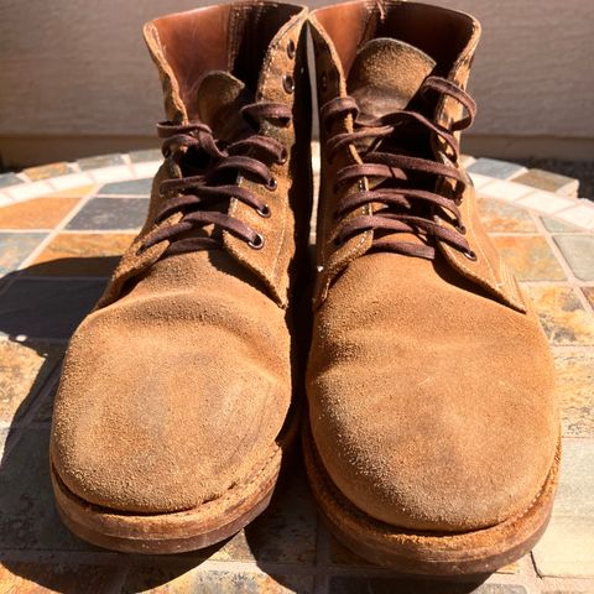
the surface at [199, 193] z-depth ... 569 mm.
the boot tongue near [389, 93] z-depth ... 591 mm.
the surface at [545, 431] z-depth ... 456 mm.
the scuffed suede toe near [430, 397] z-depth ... 459 mm.
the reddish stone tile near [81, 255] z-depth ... 765 mm.
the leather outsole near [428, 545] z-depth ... 432 mm.
